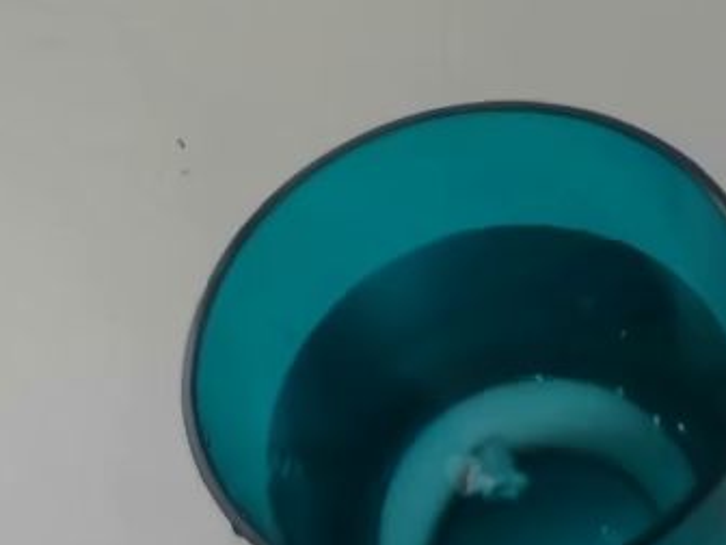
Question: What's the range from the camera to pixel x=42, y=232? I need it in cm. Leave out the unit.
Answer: 29.7

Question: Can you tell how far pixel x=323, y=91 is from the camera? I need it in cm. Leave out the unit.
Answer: 29.7

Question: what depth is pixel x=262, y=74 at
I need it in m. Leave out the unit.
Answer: 0.304

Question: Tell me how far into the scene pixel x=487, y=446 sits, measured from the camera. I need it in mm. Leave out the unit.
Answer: 219

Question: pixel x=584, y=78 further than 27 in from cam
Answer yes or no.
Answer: no

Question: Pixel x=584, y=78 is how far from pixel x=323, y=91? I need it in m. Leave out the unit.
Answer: 0.058

